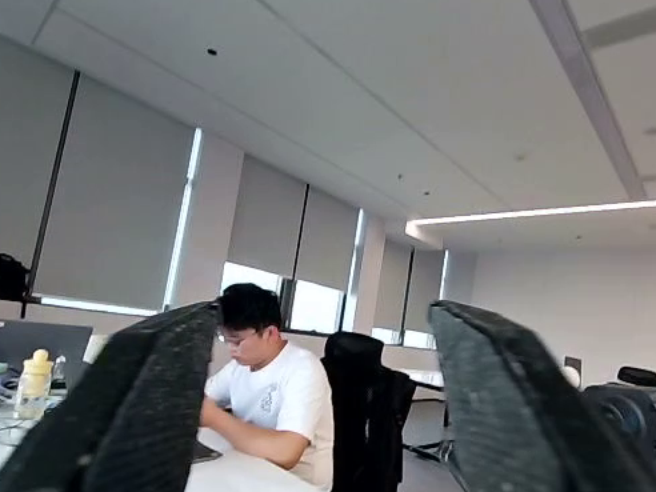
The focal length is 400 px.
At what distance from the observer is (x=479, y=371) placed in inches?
2.86

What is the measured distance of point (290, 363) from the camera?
1.248 m

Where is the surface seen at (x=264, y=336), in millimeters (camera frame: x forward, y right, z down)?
(1231, -197, 283)

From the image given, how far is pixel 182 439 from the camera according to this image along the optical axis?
0.075 meters

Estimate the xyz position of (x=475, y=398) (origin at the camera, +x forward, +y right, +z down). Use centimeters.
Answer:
(7.3, 2.7, 2.8)

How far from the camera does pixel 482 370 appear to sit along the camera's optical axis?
7.2 cm

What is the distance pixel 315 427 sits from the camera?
1.141 metres

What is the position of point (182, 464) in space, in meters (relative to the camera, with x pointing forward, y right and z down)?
(0.075, -0.029, 0.043)

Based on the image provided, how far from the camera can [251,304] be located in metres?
1.205

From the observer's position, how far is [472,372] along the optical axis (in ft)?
0.246

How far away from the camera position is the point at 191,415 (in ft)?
0.264

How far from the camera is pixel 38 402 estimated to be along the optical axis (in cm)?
107.0
